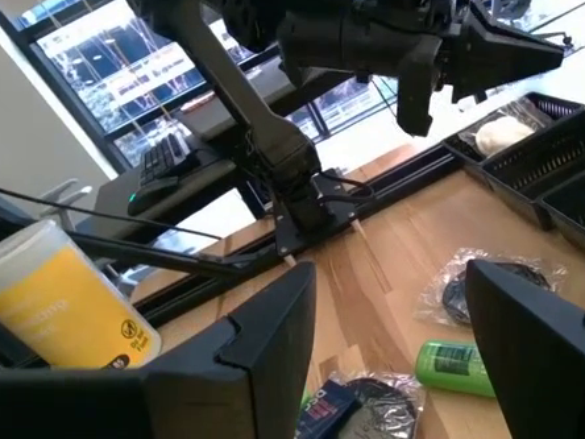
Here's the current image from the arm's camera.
<question>How far sideways must you move the gripper to be aligned with the green Pert bottle at (449, 368)?</question>
<answer>60 millimetres right</answer>
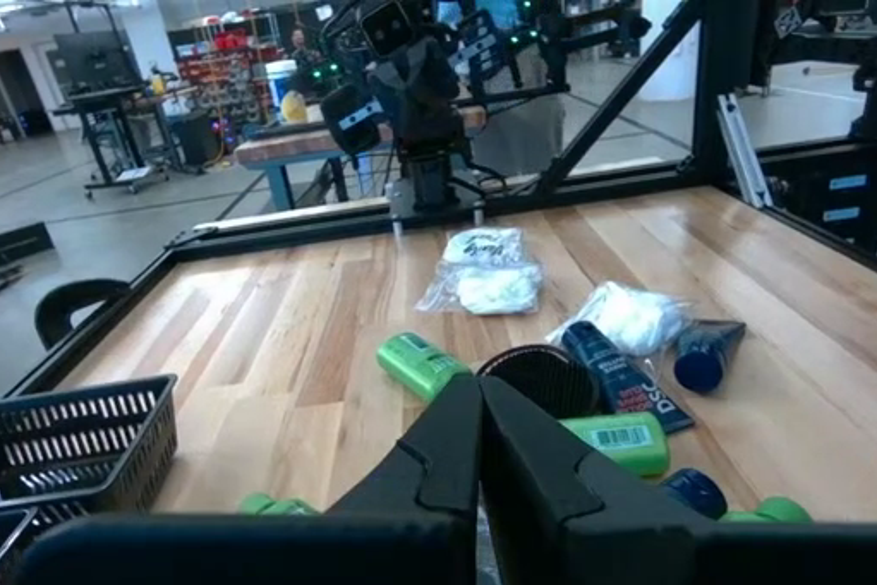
<question>How far sideways must you move the gripper to be aligned with the green bottle at (414, 361)?</question>
<answer>18 millimetres left</answer>
